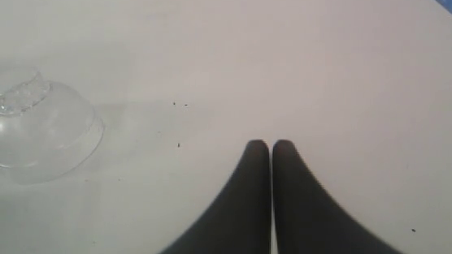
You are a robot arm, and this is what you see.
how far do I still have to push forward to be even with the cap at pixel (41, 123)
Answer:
About 20.5 centimetres.
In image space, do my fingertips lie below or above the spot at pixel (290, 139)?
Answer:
Below.
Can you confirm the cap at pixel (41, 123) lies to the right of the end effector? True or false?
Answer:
false
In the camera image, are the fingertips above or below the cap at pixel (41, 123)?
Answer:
Below.
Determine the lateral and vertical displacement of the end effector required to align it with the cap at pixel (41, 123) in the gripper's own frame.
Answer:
Left 18.2 centimetres, down 8.3 centimetres.
